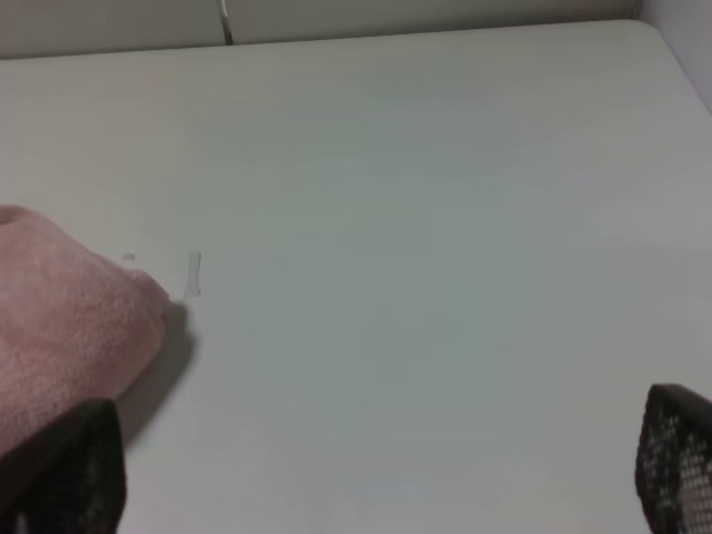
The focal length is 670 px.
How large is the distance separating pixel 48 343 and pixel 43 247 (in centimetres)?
8.6

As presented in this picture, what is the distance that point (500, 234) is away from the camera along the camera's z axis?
18.98 inches

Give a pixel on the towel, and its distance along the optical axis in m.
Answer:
(67, 335), 0.375 m

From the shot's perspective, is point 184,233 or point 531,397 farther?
point 184,233

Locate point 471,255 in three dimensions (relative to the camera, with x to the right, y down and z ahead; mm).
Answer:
(83, -10, 470)

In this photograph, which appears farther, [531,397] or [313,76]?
[313,76]

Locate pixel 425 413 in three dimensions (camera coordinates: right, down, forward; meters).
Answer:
(0.042, 0.083, 0.392)

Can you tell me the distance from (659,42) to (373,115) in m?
0.29

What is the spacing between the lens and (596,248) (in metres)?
0.47

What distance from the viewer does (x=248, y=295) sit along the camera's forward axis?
45.6 centimetres

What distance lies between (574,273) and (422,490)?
18.6 cm

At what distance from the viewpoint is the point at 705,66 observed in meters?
0.58

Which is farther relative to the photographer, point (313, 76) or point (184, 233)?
point (313, 76)

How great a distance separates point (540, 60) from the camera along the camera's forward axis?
24.54 inches

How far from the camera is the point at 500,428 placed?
382 mm

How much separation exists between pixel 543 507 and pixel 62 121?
0.49 m

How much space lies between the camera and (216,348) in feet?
1.40

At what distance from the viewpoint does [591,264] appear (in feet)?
1.50
